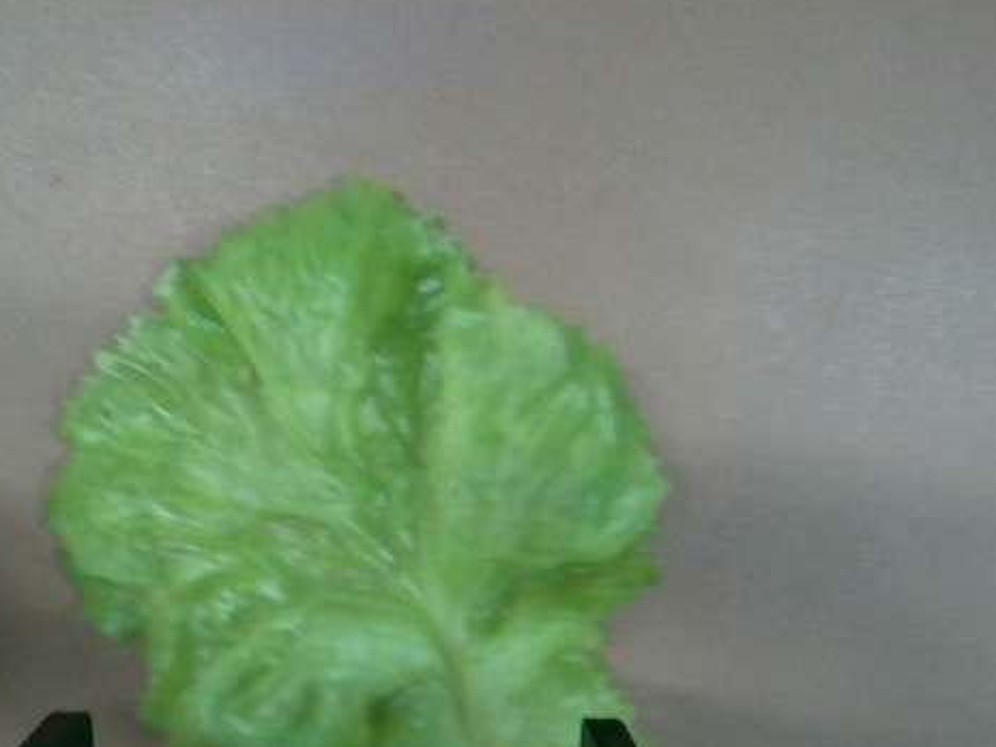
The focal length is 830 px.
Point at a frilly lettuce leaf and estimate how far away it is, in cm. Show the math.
Location: (361, 486)
Edges: (97, 356), (621, 700)
Apparent span = sqrt((621 - 97)**2 + (700 - 356)**2) = 627 px
Real span ~ 13.3 cm
Distance from the camera = focal length * real span / apparent span = 830 * 13.3 / 627 = 17.6 cm
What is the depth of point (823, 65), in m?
0.17
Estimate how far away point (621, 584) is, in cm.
17.1
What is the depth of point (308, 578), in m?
0.17
